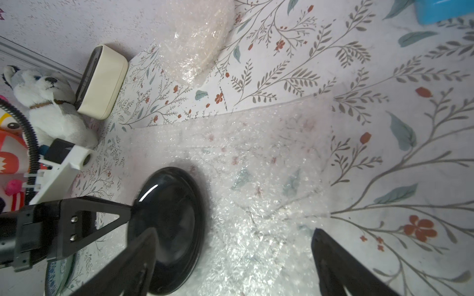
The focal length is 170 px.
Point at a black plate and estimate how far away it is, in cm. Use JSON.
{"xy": [168, 209], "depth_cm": 25.3}
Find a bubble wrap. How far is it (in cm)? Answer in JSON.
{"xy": [200, 21], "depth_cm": 25.5}
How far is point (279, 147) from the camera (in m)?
0.188
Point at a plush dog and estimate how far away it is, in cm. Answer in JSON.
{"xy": [42, 88], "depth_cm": 41.0}
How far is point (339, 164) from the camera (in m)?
0.153
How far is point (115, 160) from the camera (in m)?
0.419
